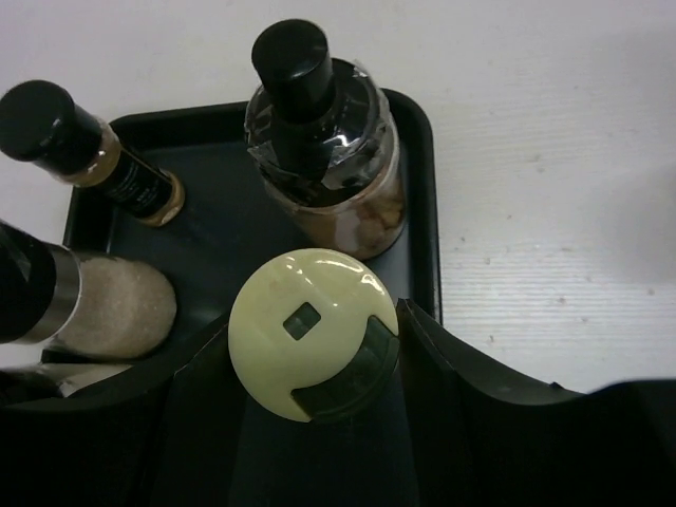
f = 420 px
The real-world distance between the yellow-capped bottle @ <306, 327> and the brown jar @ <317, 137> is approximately 2.8 inches.
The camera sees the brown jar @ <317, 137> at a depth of 5.8 inches.
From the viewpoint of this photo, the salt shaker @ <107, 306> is 8.5 inches away.
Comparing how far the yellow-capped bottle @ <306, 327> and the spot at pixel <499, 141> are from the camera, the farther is the spot at pixel <499, 141>.
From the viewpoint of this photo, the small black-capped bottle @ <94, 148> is 8.3 inches away.
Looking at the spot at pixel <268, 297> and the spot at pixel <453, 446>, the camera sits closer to the spot at pixel <453, 446>.
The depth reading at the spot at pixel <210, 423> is 3.8 inches.
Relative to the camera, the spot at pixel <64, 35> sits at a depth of 14.0 inches.
